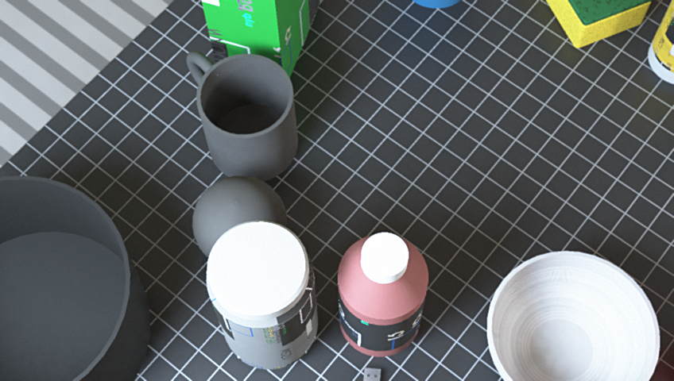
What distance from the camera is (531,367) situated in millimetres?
776

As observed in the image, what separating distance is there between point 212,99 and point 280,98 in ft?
0.18

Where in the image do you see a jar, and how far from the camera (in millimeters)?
(264, 294), 672 millimeters

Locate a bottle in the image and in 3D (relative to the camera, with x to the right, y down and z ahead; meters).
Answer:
(381,294), at (0.029, 0.068, 0.692)

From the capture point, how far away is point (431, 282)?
0.81m

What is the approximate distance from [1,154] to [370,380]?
0.97 m

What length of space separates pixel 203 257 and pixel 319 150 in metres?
0.13

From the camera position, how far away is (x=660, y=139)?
859 mm

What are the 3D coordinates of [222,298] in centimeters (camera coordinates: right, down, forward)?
(-7.3, 6.8, 67.1)

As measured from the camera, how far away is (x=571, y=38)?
893mm

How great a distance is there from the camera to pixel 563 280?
0.79 m

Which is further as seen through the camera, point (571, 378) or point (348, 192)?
point (348, 192)

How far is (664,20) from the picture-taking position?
847mm

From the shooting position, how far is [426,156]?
0.85m

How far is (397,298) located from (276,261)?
3.32 inches

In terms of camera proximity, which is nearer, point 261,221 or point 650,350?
point 261,221

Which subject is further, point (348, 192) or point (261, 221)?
point (348, 192)

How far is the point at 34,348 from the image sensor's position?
78.7 centimetres

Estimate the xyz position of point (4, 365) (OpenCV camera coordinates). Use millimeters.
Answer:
(-246, 130, 782)
